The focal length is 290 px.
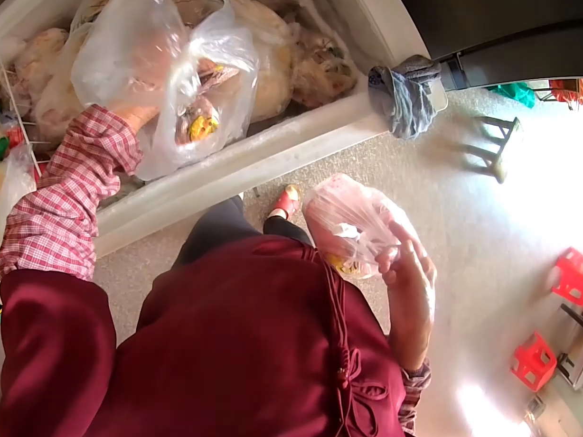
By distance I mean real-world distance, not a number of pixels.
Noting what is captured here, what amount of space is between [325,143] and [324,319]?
28.7 centimetres

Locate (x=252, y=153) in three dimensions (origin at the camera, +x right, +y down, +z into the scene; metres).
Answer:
(-0.060, -0.103, 0.459)

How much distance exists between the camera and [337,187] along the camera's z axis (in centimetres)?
46.4

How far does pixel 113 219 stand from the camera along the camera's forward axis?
43.8 cm

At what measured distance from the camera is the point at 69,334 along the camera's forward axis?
168 mm

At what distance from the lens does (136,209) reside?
17.27 inches

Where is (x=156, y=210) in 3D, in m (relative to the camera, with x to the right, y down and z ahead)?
(-0.217, -0.014, 0.439)

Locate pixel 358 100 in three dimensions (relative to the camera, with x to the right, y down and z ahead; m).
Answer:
(0.125, -0.201, 0.474)

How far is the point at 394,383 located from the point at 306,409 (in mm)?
120

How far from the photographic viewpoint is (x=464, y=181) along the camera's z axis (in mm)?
1321

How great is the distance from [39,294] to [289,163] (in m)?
0.385

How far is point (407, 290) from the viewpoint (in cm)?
32.9

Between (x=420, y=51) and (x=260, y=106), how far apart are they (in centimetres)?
32.0

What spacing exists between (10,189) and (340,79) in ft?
2.396

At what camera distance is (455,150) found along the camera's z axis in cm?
127.0

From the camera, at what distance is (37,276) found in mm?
189

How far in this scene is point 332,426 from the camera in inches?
6.41

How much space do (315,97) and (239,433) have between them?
23.33 inches
